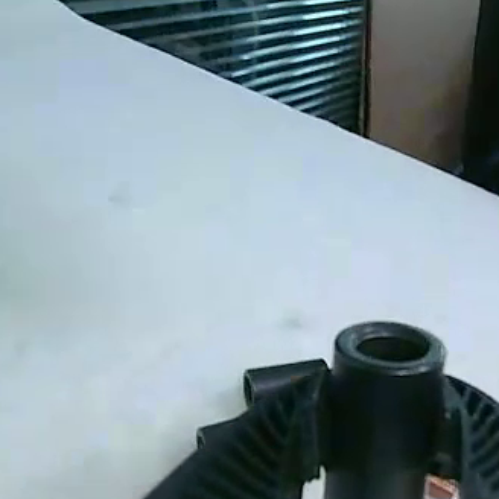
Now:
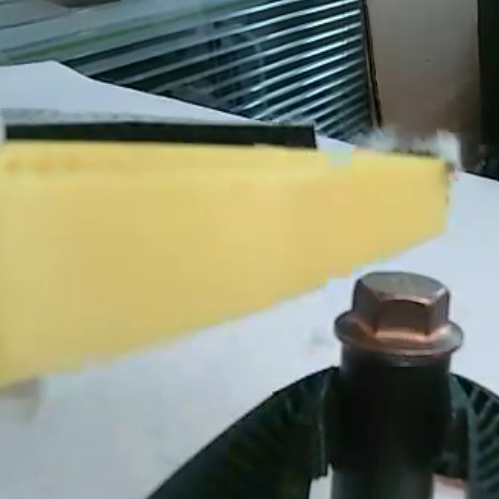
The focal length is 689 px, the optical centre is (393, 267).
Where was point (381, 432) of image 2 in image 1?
moved
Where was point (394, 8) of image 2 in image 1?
out of view
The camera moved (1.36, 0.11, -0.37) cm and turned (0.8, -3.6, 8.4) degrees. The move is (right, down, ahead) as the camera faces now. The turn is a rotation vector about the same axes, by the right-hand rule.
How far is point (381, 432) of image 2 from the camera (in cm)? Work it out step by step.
Same point in image 1: it moved, so can't triangulate
Depth by eye: about 12.1 cm
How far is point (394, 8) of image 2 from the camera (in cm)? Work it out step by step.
Same point in image 1: out of view, so can't triangulate
Depth by eye: about 117.4 cm
